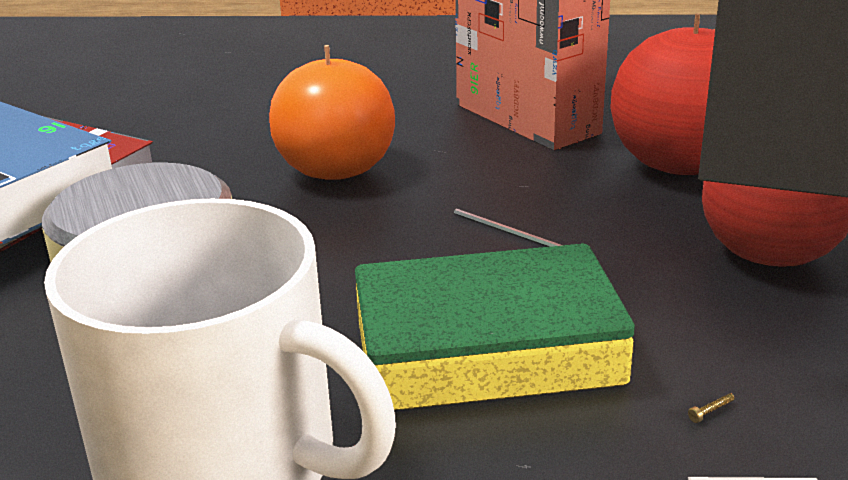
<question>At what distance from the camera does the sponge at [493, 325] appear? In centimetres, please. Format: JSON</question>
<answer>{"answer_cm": 37.6}</answer>
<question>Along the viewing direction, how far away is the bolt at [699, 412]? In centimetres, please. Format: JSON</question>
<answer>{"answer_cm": 36.4}</answer>
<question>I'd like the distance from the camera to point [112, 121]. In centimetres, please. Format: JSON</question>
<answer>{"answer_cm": 63.8}</answer>
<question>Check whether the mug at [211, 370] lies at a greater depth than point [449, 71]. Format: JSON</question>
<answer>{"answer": false}</answer>
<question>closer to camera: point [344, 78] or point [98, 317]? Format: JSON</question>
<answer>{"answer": "point [98, 317]"}</answer>
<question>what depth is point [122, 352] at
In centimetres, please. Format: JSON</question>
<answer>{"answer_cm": 29.0}</answer>
